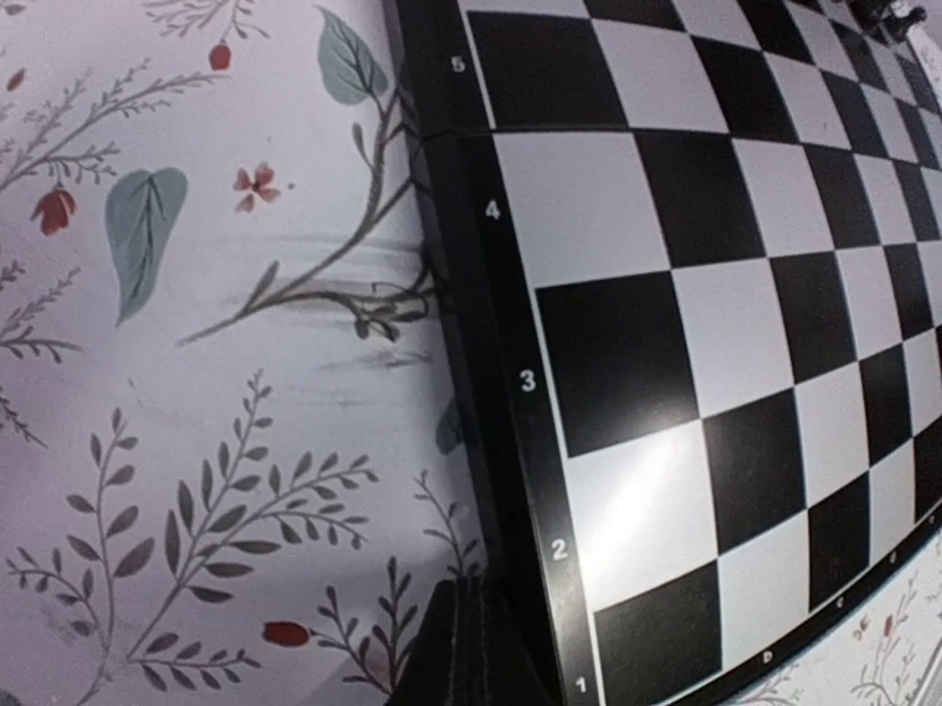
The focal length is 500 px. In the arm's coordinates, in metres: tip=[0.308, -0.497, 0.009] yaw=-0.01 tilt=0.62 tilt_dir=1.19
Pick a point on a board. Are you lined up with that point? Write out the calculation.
Board: at (682, 194)
Spot straight below the gripper: (468, 600)
Gap right in the picture ~ 0.048 m
Gap up in the picture ~ 0.087 m
Picture right, in the arm's axes = (cos(yaw), sin(yaw)) = (cos(-0.01), sin(-0.01)) = (1.000, -0.010)
Picture up, in the arm's axes = (-sin(yaw), cos(yaw)) = (0.010, 1.000)
Move = gap right * picture right + gap up * picture up = 0.048 * (1.000, -0.010) + 0.087 * (0.010, 1.000) = (0.049, 0.087) m
Goal = tip + move = (0.308, -0.497) + (0.049, 0.087) = (0.357, -0.410) m
Length of the move = sqrt(0.049**2 + 0.087**2) = 0.100 m
Lined up (within 0.02 m)? 0.100 >= 0.02, so no
